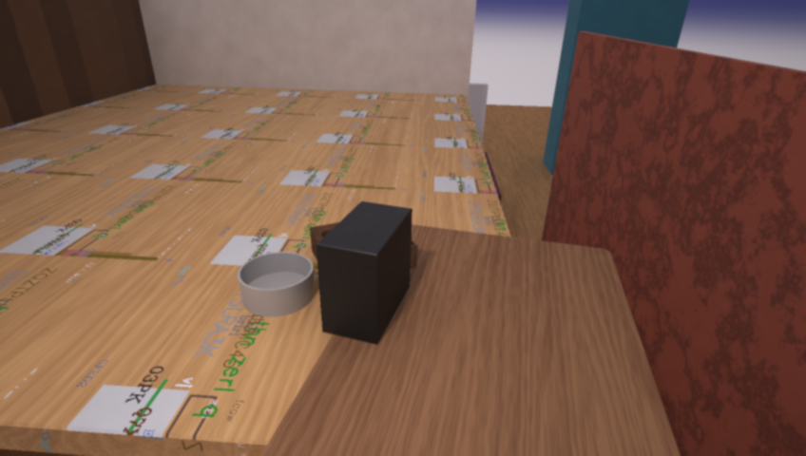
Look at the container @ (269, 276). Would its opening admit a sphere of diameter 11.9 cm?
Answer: No
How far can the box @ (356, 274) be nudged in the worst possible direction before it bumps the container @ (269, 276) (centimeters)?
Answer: 3.2
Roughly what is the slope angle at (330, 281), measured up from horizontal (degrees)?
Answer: 90
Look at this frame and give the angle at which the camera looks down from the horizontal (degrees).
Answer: 26
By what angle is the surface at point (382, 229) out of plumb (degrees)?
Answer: 90
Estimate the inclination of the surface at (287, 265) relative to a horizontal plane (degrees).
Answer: 89
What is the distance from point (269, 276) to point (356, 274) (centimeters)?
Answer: 15.3
